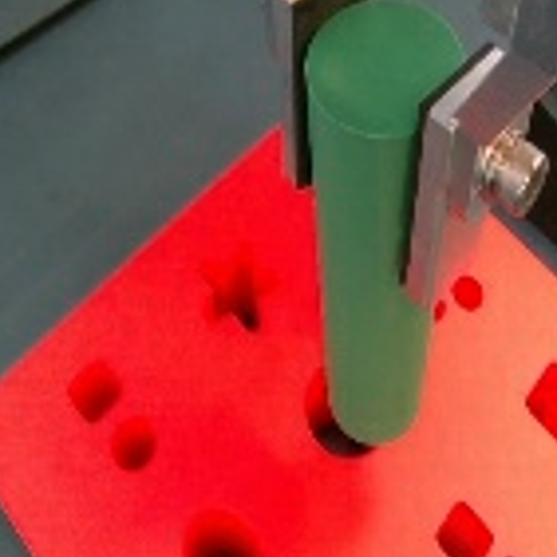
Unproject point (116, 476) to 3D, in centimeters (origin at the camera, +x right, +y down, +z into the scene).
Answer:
(-6.2, 5.8, 24.3)

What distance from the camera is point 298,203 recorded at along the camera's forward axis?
0.302 m

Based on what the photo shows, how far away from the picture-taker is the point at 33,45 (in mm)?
415

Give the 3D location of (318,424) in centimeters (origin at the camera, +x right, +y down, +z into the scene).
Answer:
(1.9, 5.2, 29.1)

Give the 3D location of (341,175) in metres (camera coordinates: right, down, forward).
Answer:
(0.013, -0.016, 0.128)

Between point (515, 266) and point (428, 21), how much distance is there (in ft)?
0.592

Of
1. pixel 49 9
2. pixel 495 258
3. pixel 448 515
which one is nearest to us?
pixel 448 515

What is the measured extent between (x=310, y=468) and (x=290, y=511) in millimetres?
16

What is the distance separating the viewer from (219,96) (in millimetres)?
400

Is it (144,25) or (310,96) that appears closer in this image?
(310,96)

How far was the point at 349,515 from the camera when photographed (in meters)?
0.237

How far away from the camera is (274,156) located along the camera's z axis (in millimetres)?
316

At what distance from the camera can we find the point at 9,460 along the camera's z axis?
24.6cm

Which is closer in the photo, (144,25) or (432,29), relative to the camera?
(432,29)

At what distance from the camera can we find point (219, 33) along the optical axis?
0.424m

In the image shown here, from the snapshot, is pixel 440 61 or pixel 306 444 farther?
pixel 306 444

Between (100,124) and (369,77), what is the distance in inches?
11.52

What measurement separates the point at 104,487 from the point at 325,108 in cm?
16.5

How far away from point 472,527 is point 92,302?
17.7cm

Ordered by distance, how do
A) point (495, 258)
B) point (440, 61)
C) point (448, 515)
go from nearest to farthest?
point (440, 61), point (448, 515), point (495, 258)

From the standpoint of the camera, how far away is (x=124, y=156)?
378 millimetres

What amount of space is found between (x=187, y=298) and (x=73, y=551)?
0.299 feet

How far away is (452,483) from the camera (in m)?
0.242
